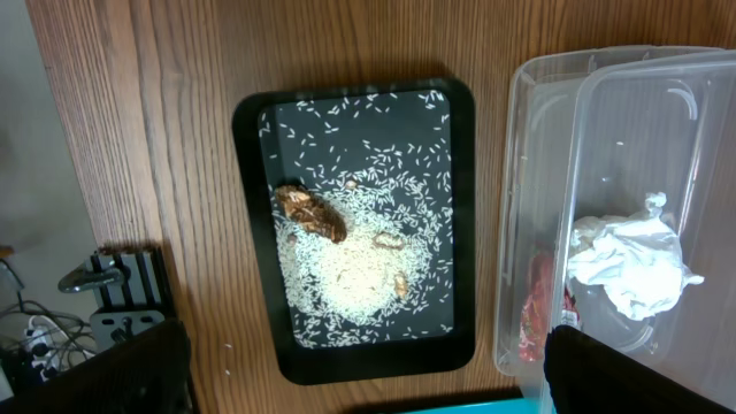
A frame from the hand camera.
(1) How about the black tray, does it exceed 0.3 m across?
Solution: No
